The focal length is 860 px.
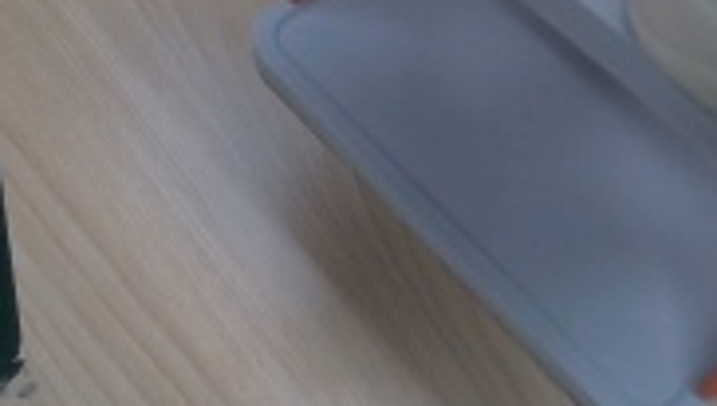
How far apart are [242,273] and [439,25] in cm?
14.3

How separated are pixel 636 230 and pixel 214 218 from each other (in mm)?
171

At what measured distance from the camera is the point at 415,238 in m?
0.35

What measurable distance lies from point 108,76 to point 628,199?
231 millimetres

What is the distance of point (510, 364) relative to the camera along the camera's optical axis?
0.33 meters

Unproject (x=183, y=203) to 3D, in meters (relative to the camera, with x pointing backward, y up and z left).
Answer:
(-0.356, 0.000, 0.073)

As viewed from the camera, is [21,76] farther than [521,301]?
Yes

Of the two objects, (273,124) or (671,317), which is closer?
(671,317)

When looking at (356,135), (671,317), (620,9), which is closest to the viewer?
(620,9)

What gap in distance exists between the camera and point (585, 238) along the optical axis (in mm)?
346

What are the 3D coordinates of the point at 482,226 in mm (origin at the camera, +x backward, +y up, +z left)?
(-347, -9, -50)

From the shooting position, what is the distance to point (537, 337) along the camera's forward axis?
330 mm

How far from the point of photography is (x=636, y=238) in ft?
1.14

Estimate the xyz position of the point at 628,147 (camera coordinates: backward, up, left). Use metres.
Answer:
(-0.363, 0.024, -0.115)

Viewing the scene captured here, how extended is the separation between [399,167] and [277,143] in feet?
0.18

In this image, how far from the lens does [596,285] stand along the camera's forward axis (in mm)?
338

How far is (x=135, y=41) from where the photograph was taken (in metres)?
0.39

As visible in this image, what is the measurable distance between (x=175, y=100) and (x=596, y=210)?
186mm

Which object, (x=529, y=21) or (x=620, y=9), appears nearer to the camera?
(x=620, y=9)

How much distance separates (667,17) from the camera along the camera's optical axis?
16.5 cm

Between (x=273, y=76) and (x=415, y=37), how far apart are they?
6.6 cm

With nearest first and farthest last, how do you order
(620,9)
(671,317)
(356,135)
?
(620,9) < (671,317) < (356,135)

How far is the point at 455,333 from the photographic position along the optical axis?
0.34 meters
